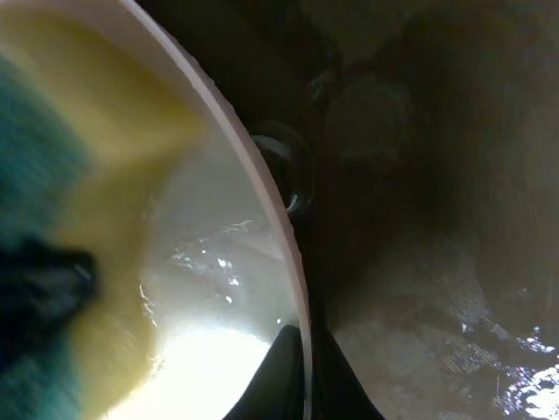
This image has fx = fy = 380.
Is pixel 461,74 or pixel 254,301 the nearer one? Pixel 461,74.
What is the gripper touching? Apparently the pale curved rim
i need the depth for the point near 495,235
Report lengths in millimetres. 76 mm.
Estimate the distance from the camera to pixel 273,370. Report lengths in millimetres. 71 mm.
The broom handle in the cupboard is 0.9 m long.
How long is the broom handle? The broom handle is 0.9 m long.
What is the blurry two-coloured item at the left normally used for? It looks like a sponge, which is normally used for scrubbing and cleaning.
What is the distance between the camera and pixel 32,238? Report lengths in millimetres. 100 mm.
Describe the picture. A close-up shows the pale curved rim of a shiny white surface, with a blurry yellow and teal item at the left and a dark, wet-looking surface at the right.
